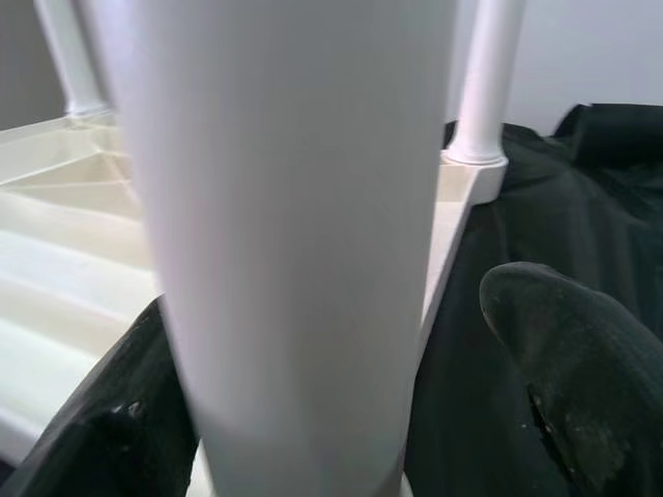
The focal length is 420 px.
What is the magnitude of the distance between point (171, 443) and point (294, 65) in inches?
2.19

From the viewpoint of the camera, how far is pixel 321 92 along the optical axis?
0.140ft

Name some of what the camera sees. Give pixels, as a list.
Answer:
- leg [301, 238]

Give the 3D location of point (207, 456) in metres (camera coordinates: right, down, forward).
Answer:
(-0.020, 0.035, 0.069)

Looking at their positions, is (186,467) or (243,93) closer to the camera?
(243,93)

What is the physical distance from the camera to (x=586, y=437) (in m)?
0.064

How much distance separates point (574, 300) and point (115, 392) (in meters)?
0.073

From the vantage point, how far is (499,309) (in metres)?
0.092

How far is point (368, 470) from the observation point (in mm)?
68

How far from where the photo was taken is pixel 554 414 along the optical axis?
71mm

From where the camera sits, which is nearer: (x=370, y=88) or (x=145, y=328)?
(x=370, y=88)

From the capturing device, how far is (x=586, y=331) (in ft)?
0.213

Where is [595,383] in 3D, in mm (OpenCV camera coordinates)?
(39, 20, 61)

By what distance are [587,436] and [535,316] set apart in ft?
0.070

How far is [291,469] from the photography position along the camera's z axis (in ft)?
0.206

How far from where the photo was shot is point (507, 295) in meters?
0.089
